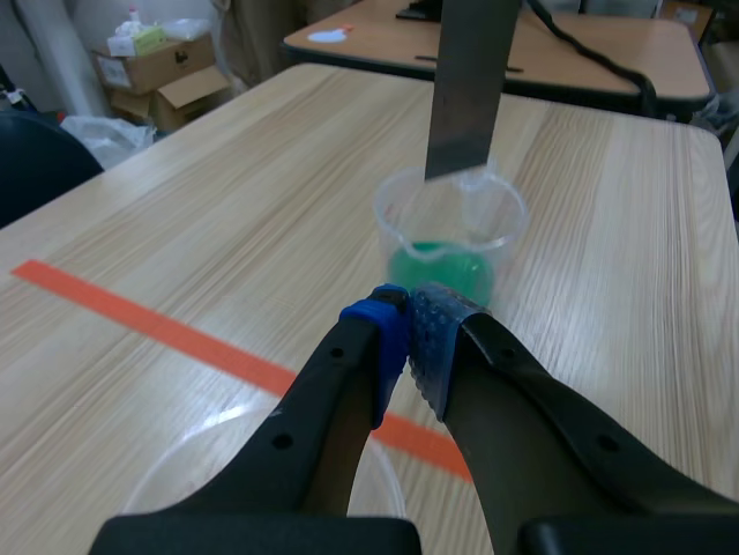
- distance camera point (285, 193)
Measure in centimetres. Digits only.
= 44.4
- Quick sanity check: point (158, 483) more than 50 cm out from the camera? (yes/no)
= no
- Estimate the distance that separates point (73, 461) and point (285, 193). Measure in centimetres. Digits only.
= 28.4
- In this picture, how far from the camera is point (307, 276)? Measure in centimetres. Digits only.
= 35.7
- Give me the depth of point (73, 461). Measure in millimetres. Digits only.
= 248
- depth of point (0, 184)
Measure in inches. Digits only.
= 16.8
